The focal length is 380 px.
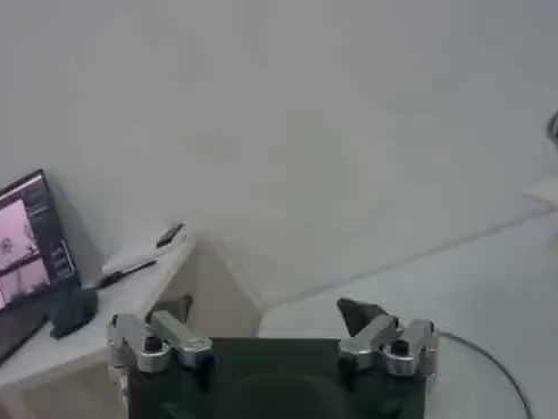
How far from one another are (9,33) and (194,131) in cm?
41.9

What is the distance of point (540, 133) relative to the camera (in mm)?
652

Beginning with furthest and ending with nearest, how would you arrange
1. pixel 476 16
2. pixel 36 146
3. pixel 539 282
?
pixel 36 146, pixel 476 16, pixel 539 282

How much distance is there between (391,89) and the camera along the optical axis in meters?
0.655

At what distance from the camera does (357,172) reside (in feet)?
2.282

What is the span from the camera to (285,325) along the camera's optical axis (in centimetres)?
69.1

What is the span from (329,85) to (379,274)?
0.356m

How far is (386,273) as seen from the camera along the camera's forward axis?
2.335 ft

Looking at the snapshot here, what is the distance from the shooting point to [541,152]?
2.159ft

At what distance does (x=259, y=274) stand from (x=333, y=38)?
0.457m

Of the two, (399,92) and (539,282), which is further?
(399,92)

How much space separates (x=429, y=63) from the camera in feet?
2.095

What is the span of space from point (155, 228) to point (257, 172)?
0.811 ft

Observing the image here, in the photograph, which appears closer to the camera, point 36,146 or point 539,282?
point 539,282

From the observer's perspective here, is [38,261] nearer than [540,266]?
No

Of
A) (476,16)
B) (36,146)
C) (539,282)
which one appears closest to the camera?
(539,282)

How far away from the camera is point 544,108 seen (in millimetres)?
642

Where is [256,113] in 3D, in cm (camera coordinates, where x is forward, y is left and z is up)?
(68.7, 4.3, 17.5)

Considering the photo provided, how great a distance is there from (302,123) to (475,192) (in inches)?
12.88

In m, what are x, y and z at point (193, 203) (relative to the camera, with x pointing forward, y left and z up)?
(0.741, 0.171, 0.012)

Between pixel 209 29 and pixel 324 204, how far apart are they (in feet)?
1.236

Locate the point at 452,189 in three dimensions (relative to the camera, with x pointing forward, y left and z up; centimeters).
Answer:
(68.6, -30.5, 3.5)

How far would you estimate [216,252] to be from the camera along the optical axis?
2.496ft
